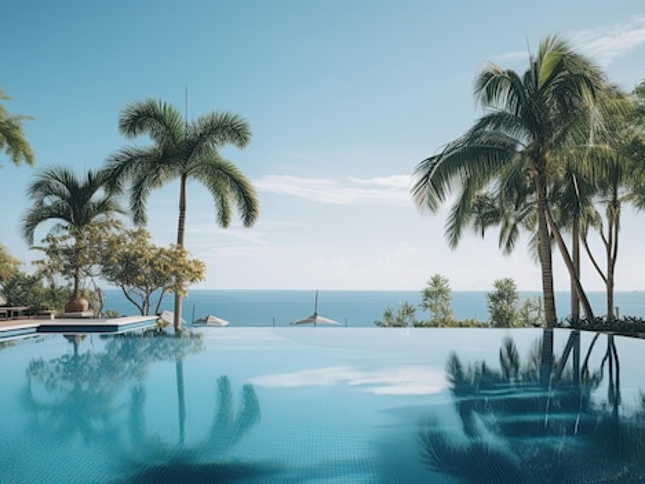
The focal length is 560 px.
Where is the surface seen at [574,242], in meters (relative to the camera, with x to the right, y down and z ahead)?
(7.04, 0.00, 15.79)

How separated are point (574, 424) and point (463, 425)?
109cm

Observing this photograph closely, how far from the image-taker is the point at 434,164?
1331 cm

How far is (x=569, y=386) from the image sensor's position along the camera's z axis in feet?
24.5

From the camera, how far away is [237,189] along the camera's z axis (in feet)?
52.3

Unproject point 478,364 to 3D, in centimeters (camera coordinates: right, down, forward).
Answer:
(263, 206, 949)

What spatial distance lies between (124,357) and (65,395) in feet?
10.3

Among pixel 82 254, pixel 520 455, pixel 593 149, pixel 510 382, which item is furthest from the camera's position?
pixel 82 254

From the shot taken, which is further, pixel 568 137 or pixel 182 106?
pixel 182 106

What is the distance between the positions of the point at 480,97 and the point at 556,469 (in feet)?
36.1

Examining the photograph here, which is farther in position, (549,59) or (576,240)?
(576,240)

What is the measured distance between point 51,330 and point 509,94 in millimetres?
12748

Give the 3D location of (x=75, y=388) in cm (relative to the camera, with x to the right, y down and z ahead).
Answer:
(-324, 191, 740)

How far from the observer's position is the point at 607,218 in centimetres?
1617

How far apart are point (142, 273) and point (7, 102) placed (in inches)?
250

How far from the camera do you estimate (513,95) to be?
13161 millimetres

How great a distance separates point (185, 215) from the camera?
1585 cm

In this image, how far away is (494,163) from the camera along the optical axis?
13076 mm

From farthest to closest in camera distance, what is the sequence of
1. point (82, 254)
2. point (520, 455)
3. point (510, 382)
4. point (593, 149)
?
point (82, 254) > point (593, 149) > point (510, 382) > point (520, 455)

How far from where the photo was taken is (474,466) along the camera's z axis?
167 inches

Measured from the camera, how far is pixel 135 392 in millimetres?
7061

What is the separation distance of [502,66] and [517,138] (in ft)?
6.15

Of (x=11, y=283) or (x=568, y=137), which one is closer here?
(x=568, y=137)
